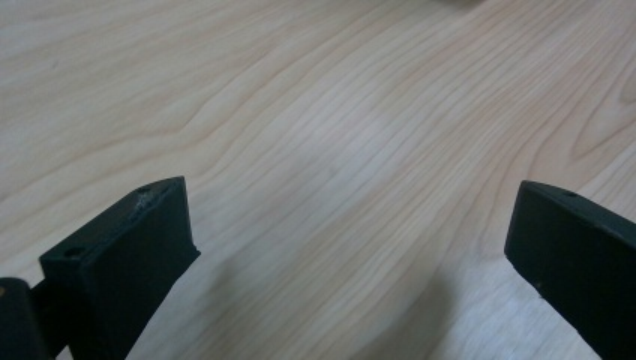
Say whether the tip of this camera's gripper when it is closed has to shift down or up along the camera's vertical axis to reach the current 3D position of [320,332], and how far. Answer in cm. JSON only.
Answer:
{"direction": "down", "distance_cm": 4.0}

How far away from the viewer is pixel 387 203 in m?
0.12

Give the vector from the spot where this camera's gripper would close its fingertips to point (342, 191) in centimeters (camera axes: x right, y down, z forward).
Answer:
(0.0, -0.3, 1.3)

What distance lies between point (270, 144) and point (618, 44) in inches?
7.69

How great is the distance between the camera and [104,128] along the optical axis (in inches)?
5.37

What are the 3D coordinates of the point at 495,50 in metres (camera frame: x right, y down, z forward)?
(0.093, -0.068, 0.169)

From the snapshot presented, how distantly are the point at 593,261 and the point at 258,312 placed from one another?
3.46 inches

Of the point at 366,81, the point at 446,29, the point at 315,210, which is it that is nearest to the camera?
the point at 315,210

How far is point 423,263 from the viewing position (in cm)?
11.4

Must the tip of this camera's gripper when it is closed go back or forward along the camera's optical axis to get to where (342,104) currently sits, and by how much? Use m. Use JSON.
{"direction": "forward", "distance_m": 0.034}

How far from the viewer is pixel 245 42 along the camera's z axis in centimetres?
16.5

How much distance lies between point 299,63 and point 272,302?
0.11 m

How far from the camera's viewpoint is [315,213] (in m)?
0.12

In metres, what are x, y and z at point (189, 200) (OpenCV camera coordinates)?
(-0.048, 0.007, 0.122)

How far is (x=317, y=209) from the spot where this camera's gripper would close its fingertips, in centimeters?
1.4

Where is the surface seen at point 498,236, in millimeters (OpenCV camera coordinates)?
(67, 21, 120)

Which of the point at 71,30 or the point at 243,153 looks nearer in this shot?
the point at 243,153

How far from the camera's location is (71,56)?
15.6 centimetres

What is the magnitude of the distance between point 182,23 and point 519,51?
0.583 ft

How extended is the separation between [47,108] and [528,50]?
23.4 cm

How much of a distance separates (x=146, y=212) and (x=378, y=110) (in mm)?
107

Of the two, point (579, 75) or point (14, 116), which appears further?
point (579, 75)

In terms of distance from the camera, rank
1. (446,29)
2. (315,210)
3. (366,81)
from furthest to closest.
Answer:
(446,29) > (366,81) > (315,210)

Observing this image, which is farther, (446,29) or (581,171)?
(446,29)

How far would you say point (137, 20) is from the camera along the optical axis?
0.558ft

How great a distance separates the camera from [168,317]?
10.3 cm

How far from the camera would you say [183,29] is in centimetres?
16.8
